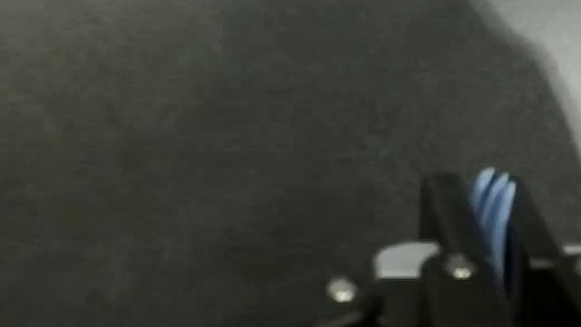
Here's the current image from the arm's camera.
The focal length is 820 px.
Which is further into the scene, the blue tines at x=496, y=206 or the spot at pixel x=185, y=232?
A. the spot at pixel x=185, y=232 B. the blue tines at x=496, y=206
A. the spot at pixel x=185, y=232
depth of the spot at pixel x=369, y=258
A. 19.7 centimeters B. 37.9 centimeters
A. 19.7 centimeters
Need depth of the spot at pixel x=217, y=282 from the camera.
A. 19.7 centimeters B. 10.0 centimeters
A. 19.7 centimeters
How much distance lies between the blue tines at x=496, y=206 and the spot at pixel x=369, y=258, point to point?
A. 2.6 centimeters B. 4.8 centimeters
B. 4.8 centimeters
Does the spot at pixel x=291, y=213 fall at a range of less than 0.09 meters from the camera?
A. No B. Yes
A. No
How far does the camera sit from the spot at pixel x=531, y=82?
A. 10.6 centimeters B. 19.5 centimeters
B. 19.5 centimeters
